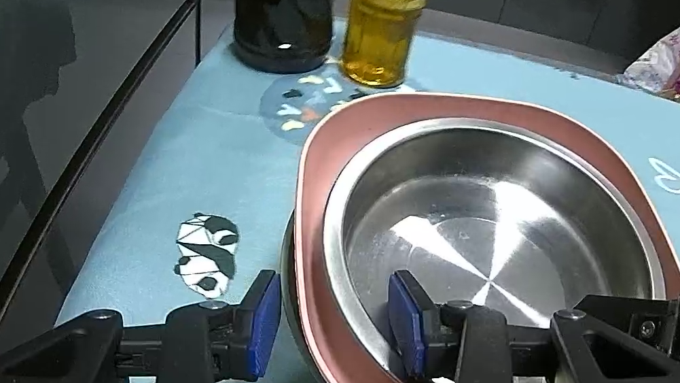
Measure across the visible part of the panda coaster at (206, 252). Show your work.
Actual size ≈ 2.9 cm
Edges: (180, 253), (235, 259)
Size in pixels = √((235 - 180)² + (259 - 253)²) = 55 px
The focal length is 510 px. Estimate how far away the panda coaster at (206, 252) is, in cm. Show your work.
Depth = focal length × actual size / size in pixels = 510 × 2.9 / 55 = 26.9 cm
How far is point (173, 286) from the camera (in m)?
0.23
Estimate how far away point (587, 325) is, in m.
0.09
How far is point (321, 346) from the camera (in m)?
0.13
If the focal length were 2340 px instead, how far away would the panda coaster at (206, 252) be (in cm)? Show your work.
Depth = focal length × actual size / size in pixels = 2340 × 2.9 / 55 = 123.4 cm
